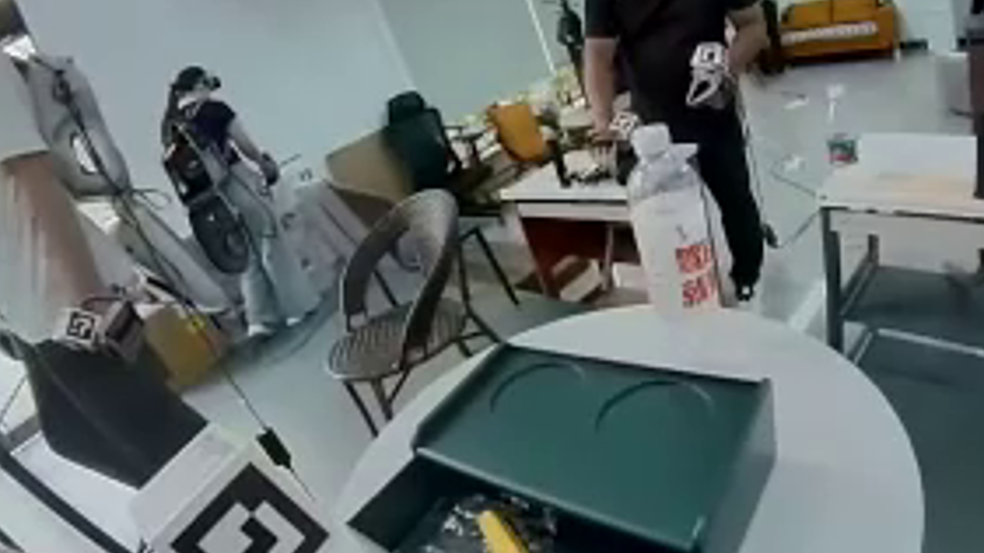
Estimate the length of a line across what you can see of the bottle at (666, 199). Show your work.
Actual size ≈ 16.3 cm
Edges: (652, 124), (687, 310)
Apparent size = √((687 − 652)² + (310 − 124)²) = 189 px
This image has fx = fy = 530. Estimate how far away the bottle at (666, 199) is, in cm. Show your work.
Distance = focal length × actual size / apparent size = 530 × 16.3 / 189 = 45.7 cm
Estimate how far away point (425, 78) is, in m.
4.223
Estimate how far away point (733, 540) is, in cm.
30.2
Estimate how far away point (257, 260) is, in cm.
284.8
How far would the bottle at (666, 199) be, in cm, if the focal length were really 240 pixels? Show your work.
Distance = focal length × actual size / apparent size = 240 × 16.3 / 189 = 20.7 cm
